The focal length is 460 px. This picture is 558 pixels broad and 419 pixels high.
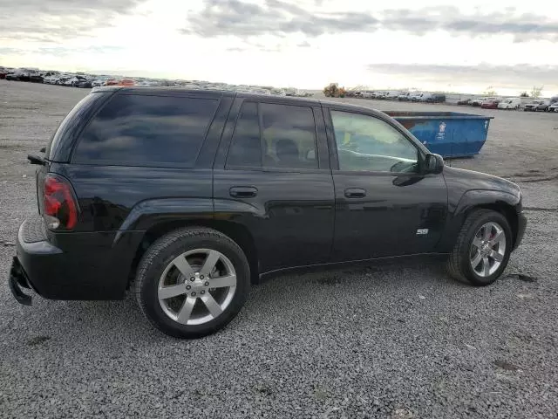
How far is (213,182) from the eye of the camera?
129 inches

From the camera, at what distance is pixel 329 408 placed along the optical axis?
268 cm

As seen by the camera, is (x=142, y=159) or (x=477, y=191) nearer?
(x=142, y=159)

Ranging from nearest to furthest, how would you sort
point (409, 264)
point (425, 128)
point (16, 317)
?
point (16, 317) → point (409, 264) → point (425, 128)

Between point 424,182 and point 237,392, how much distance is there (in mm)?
2412

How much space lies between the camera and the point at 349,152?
392 centimetres

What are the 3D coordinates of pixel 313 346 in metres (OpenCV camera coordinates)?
(0.25, 0.99, 3.33)

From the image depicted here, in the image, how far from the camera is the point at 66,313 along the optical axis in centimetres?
368

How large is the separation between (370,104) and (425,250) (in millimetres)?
46398

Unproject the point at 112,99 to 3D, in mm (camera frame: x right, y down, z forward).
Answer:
(-1162, -766, 3236)

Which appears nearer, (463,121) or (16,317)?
(16,317)

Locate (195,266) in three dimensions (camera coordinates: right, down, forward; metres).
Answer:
(-0.60, 0.41, 3.33)

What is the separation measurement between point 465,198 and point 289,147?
1.79m

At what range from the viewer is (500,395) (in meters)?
2.84

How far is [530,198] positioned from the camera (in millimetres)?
8648

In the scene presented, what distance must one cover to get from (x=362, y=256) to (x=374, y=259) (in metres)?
0.14

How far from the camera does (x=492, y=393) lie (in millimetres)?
2863

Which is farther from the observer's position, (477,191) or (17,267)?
(477,191)

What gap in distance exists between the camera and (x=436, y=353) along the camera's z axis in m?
3.30

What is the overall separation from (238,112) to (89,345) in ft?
6.54

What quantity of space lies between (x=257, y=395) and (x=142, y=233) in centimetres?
128

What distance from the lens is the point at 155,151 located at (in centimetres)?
322

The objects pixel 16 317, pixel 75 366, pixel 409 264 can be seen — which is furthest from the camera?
pixel 409 264
